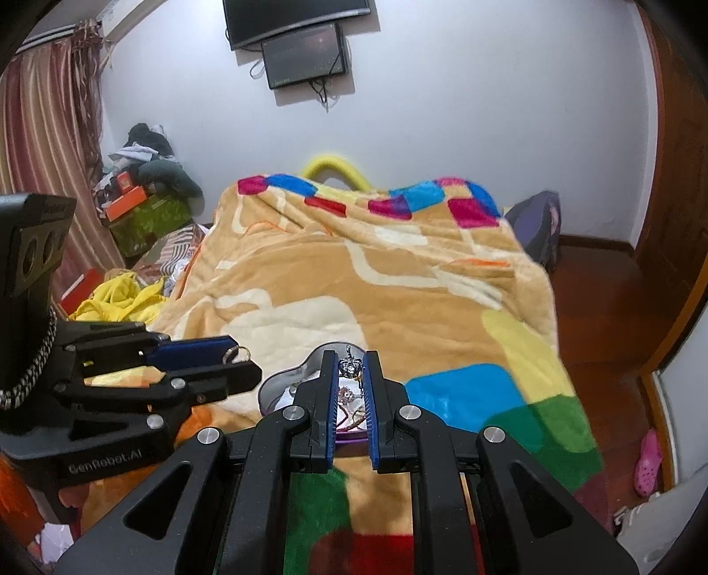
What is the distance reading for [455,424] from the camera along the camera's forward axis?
186 millimetres

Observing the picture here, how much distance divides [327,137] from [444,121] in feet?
1.982

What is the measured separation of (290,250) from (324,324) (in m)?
0.139

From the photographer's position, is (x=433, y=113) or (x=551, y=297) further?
(x=433, y=113)

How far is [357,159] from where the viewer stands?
1306 millimetres

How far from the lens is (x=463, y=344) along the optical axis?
0.795ft

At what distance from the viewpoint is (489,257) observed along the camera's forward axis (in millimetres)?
468

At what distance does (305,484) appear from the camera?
0.533 ft

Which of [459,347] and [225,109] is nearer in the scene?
[459,347]

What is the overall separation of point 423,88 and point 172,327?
1362 millimetres

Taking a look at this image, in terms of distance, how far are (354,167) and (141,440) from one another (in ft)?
4.800

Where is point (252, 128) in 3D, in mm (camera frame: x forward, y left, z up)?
(1268, 515, 919)

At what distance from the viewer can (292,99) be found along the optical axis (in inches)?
44.78

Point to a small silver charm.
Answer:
(351,365)

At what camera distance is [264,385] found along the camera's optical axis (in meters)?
0.206

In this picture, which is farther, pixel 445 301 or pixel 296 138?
pixel 296 138

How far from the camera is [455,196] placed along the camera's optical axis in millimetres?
614

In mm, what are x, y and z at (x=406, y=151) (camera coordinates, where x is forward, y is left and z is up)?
(1224, -312, 715)
